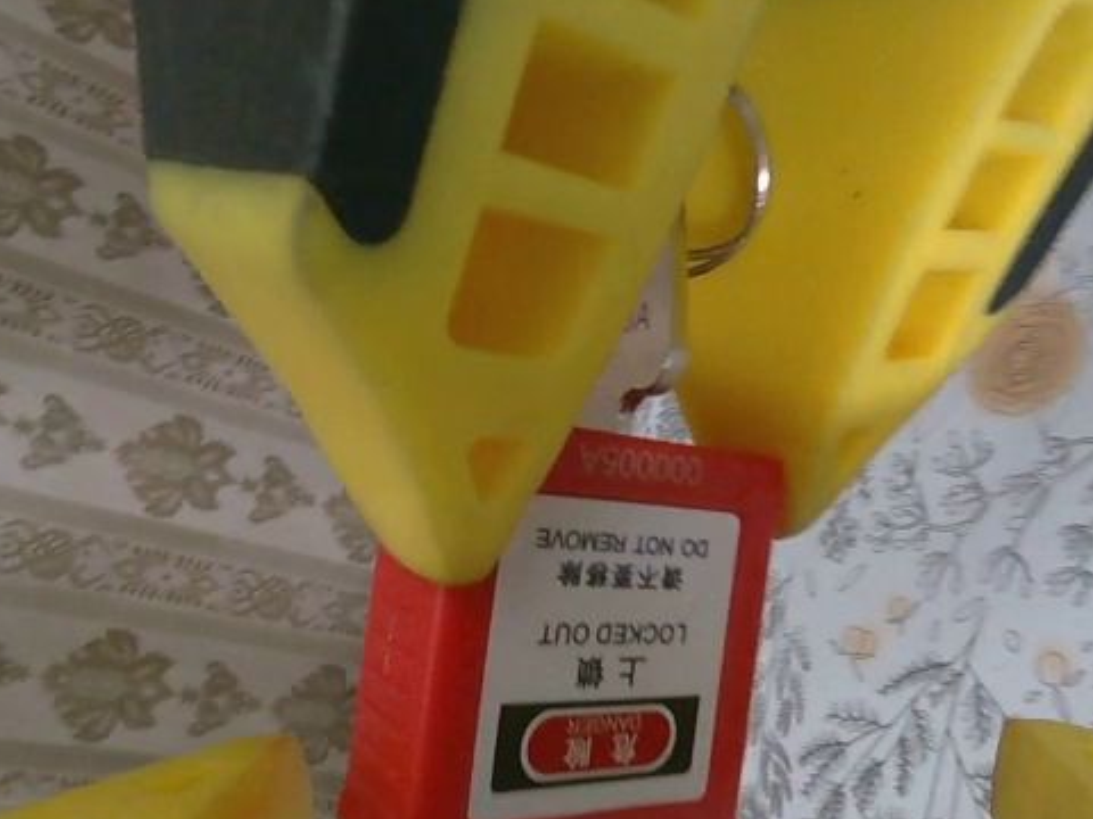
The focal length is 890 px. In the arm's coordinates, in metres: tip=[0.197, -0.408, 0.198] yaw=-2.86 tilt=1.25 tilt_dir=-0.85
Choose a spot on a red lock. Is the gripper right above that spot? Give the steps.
Red lock: at (552, 740)
Going straight down, the gripper lands at: (644, 771)
Error right in the picture ≈ 0.005 m (as if seen from straight overhead; perspective puts the point's pixel left of the landing spot)
Error up in the picture ≈ 0.000 m
Picture right, in the arm's axes = (cos(yaw), sin(yaw)) = (cos(-2.86), sin(-2.86)) = (-0.961, -0.278)
Picture up, in the arm's axes = (-sin(yaw), cos(yaw)) = (0.278, -0.961)
Move = error right × picture right + error up × picture up = 0.005 × (-0.961, -0.278) + 0.000 × (0.278, -0.961) = (-0.005, -0.001) m
Goal = tip + move = (0.197, -0.408) + (-0.005, -0.001) = (0.192, -0.409) m
Length of the move = √((-0.005)² + (-0.001)²) = 0.005 m
Lined up (within 0.02 m)? 0.005 < 0.02, so yes
